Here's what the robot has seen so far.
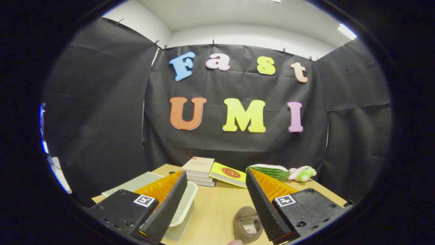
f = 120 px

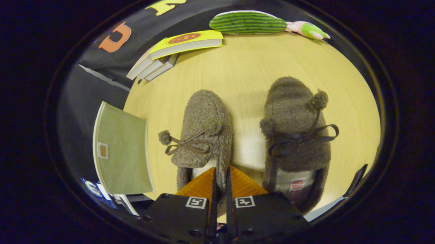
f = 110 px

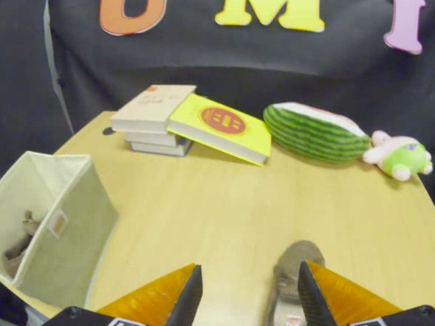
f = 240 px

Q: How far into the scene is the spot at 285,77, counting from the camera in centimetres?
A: 71.3 centimetres from the camera.
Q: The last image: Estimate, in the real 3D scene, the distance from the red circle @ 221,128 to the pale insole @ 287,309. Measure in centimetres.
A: Close to 48.5 centimetres.
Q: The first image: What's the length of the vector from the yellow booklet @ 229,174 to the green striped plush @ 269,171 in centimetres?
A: About 25.0 centimetres apart.
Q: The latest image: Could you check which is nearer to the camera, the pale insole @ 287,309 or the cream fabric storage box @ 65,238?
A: The pale insole is nearer the lens.
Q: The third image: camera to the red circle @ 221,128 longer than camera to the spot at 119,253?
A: yes
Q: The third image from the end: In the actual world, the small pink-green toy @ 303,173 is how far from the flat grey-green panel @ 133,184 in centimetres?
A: Best guess: 89.8 centimetres.
